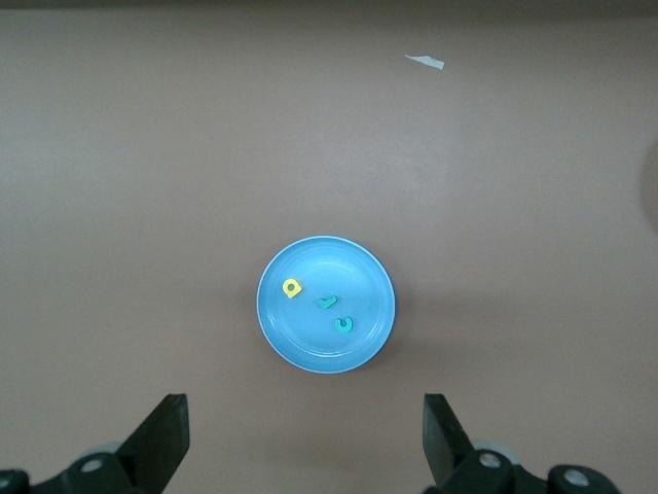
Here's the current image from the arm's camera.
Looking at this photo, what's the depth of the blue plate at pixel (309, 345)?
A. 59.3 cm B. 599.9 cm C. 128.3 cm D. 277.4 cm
A
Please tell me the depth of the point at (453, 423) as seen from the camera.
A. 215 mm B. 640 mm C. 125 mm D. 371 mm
C
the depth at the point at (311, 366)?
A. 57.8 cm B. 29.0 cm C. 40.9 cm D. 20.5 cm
A
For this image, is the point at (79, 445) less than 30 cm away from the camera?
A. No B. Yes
A
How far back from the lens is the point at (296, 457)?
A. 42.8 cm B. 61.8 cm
B
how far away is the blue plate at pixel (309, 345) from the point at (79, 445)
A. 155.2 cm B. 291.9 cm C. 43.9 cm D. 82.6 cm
C
